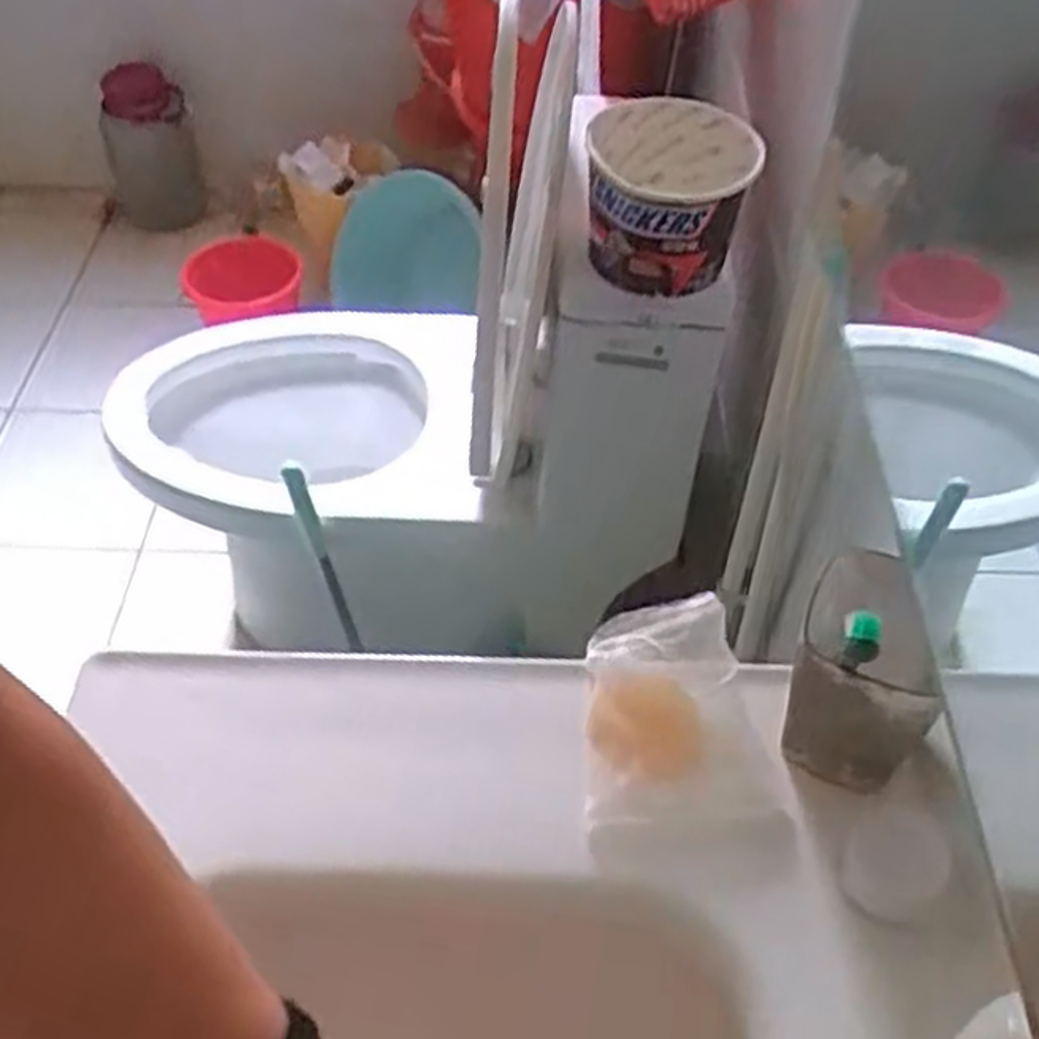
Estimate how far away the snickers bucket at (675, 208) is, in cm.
95.4
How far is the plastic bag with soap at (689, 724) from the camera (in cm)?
56.0
